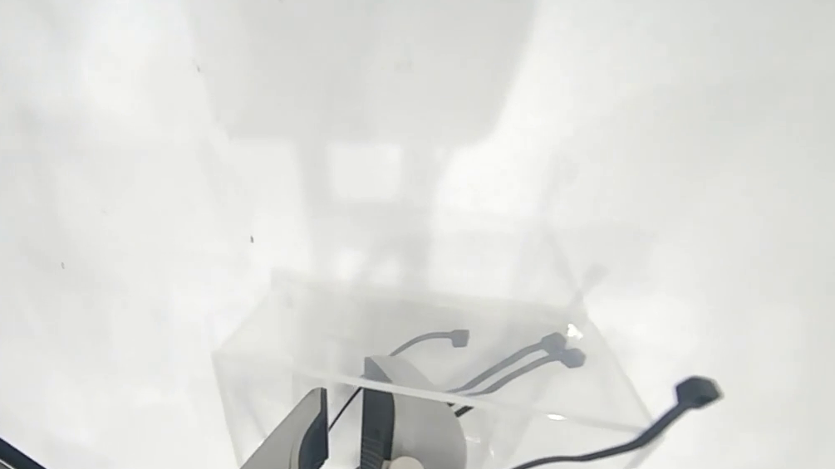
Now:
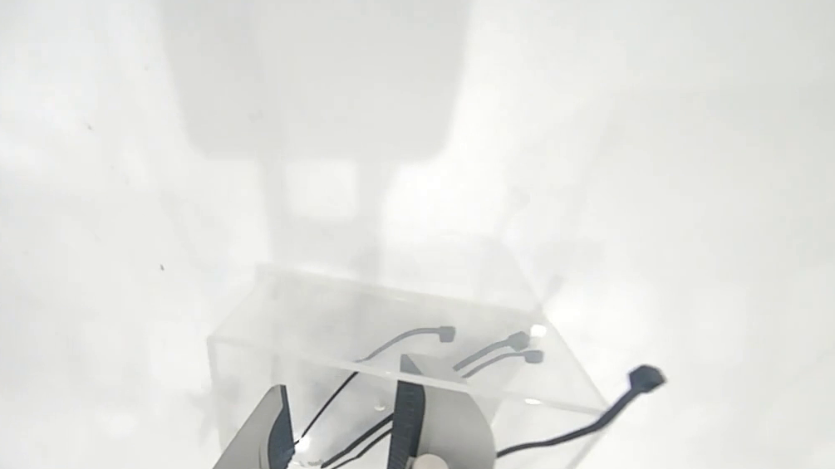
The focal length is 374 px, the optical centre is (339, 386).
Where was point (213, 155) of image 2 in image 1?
[337, 114]
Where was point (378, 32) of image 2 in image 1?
out of view
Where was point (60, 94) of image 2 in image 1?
[168, 28]
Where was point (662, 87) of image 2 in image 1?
out of view
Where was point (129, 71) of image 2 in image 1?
[255, 4]
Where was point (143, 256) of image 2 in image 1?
[231, 225]
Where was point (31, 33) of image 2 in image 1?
out of view
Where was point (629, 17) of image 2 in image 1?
out of view
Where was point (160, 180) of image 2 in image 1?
[268, 140]
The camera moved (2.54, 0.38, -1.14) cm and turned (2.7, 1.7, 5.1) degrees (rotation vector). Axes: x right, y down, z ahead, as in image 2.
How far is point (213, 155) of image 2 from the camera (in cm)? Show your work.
In image 1: (337, 114)
Lens distortion: small
Corrected for the turn = (337, 114) rotated by (-2.7, -1.7, -5.1) degrees = (303, 141)
Parallax in x = 303 - 213 = 90 px
Pixels from centre = 303 - 339 = -36 px
Depth = (focal length * move right - pixels from centre * move ahead) / parallax = (374 * 2.54 - (-36) * (-1.14)) / 90 = (949.96 - 41.04) / 90 = 908.92 / 90 = 10.1 cm
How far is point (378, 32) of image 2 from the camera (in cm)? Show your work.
In image 1: out of view, so can't triangulate
Depth by eye: about 8.0 cm
